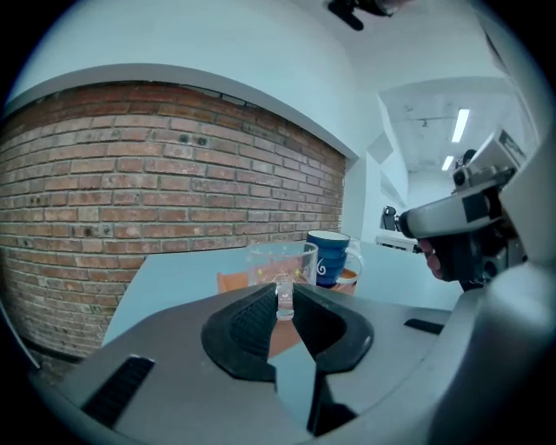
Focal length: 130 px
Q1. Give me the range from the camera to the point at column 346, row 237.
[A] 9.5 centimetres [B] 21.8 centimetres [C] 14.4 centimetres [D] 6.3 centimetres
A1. B

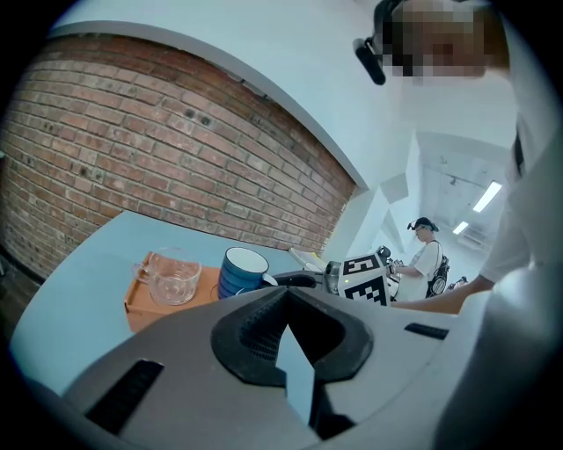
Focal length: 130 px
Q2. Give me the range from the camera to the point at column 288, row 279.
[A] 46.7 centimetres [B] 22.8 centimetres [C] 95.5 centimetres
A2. B

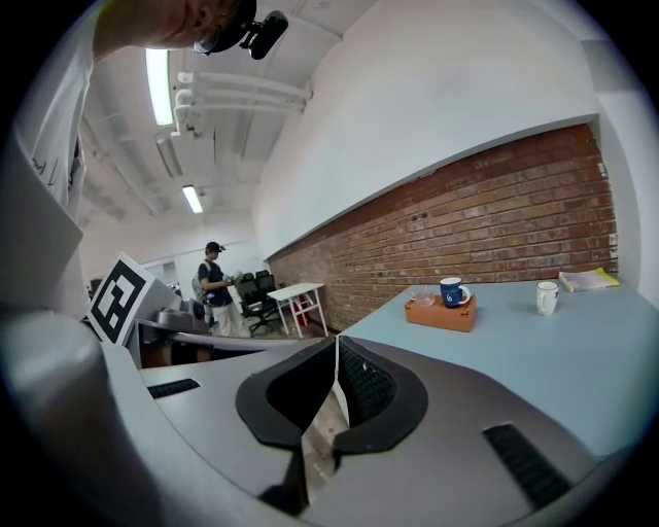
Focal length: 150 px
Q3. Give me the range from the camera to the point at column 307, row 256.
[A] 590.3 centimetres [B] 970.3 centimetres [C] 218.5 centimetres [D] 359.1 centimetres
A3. C

